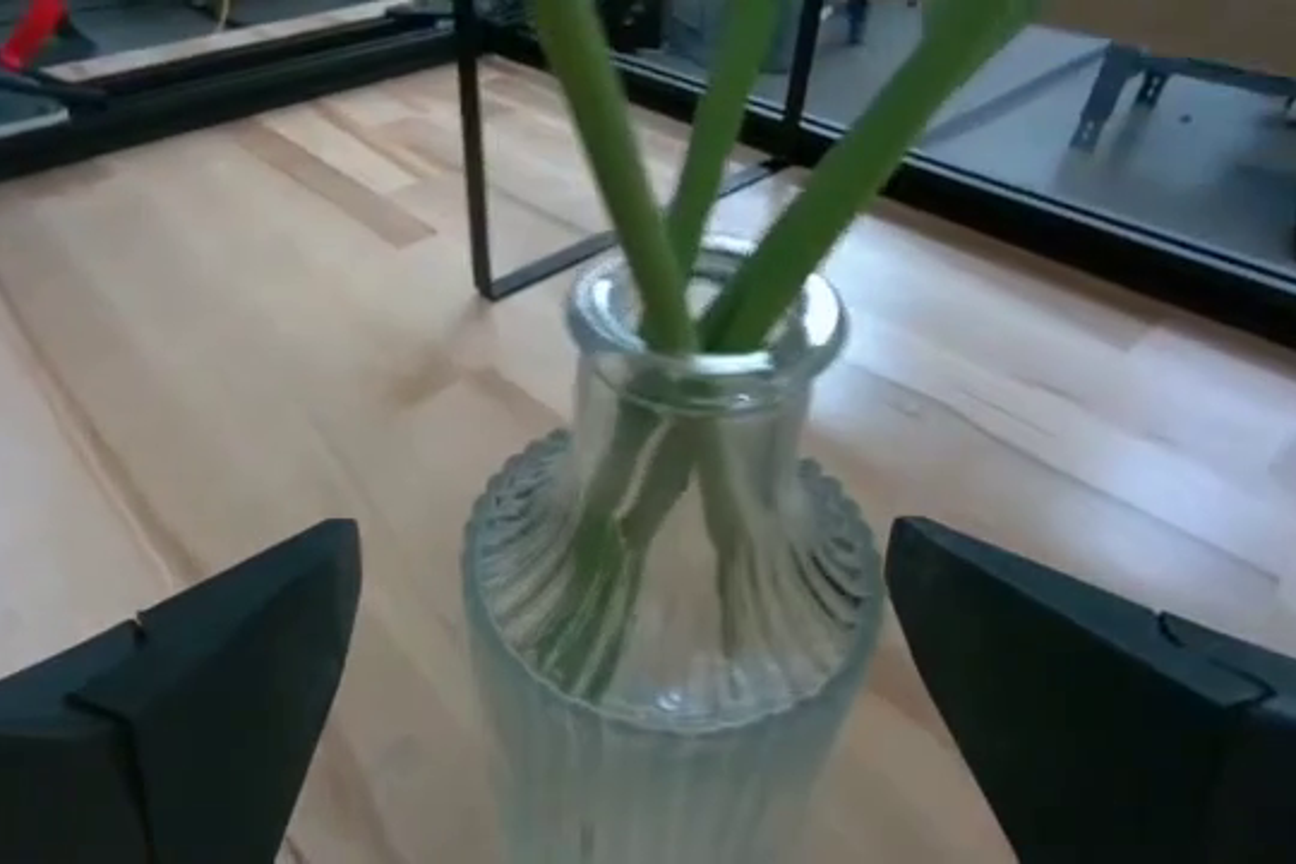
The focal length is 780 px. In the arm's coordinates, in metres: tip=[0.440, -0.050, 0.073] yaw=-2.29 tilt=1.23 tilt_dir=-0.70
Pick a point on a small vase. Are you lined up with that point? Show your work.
Small vase: at (675, 589)
Where the gripper would land, going straight down: (648, 557)
Offset right in the image ≈ 0.002 m
Offset up in the image ≈ -0.016 m
Image right, in the arm's axes = (cos(yaw), sin(yaw)) = (cos(-2.29), sin(-2.29)) = (-0.659, -0.752)
Image up, in the arm's axes = (-sin(yaw), cos(yaw)) = (0.752, -0.659)
Move = offset right * image right + offset up * image up = 0.002 * (-0.659, -0.752) + (-0.016) * (0.752, -0.659) = (-0.013, 0.009) m
New position = tip + move = (0.440, -0.050) + (-0.013, 0.009) = (0.427, -0.041) m
Length of the move = sqrt((-0.013)^2 + 0.009^2) = 0.016 m
Lined up (within 0.02 m)? 0.016 < 0.02, so yes
